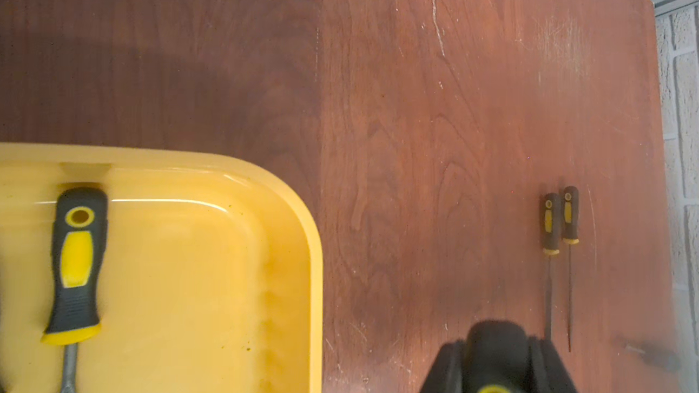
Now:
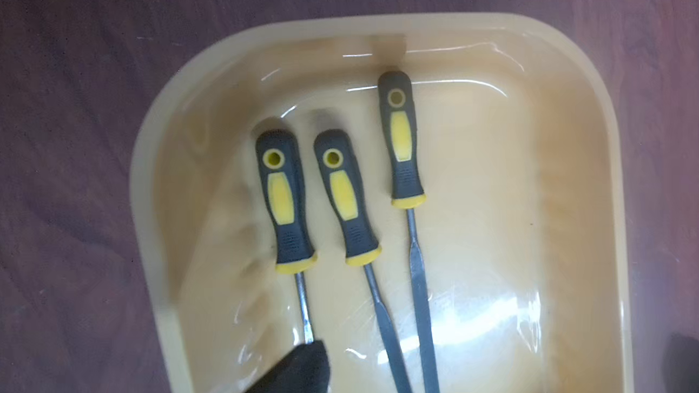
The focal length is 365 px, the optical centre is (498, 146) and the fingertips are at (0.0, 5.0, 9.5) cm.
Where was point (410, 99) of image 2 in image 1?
[103, 218]
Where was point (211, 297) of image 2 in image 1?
out of view
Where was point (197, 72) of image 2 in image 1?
out of view
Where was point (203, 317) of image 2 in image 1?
out of view
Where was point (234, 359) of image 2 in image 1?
out of view
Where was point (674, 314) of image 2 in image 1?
out of view
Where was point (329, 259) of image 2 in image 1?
out of view
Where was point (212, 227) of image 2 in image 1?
out of view
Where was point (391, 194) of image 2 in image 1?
[46, 327]
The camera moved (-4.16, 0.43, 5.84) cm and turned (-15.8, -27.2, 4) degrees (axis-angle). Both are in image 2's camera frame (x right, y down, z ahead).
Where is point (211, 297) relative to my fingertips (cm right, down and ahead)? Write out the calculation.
Same point in image 1: out of view, so can't triangulate
Depth by eye ~ 13.4 cm
Right of the camera ~ -10.6 cm
Down from the camera ~ 5.2 cm
Offset = (right, down, depth) - fingertips = (-10.6, 5.2, 13.4) - (0.0, 5.0, 9.5) = (-10.6, 0.2, 3.9) cm
Is that point where the fingertips would close? no
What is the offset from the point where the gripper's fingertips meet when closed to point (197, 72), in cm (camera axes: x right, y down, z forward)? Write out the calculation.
Same point in image 1: out of view, so can't triangulate
Depth by eye ~ 10.8 cm
Right of the camera = (x - centre x) * depth / focal length = (197 - 498) * 10.8 / 365 = -8.9 cm
Down from the camera = (y - centre y) * depth / focal length = (72 - 146) * 10.8 / 365 = -2.2 cm
Offset = (right, down, depth) - fingertips = (-8.9, -2.2, 10.8) - (0.0, 5.0, 9.5) = (-8.9, -7.2, 1.3) cm
Is that point where the fingertips would close? no
